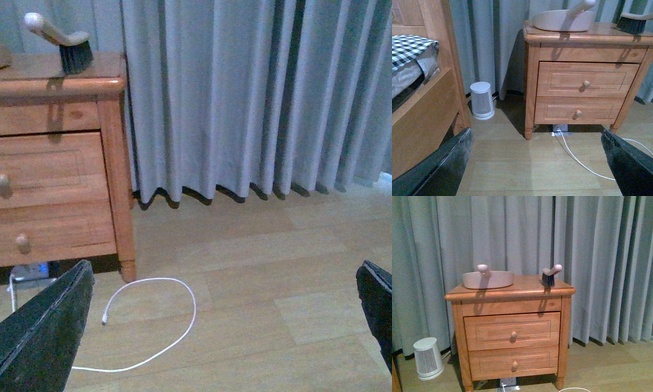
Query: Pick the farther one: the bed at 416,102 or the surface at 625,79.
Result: The surface at 625,79 is further.
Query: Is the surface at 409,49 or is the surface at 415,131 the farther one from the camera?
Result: The surface at 409,49 sits farther back.
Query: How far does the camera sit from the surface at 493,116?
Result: Roughly 0.971m from the viewpoint.
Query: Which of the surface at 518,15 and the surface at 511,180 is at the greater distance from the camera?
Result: the surface at 518,15
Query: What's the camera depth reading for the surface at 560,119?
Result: 0.743m from the camera.
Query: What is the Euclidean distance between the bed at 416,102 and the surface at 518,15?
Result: 0.693m
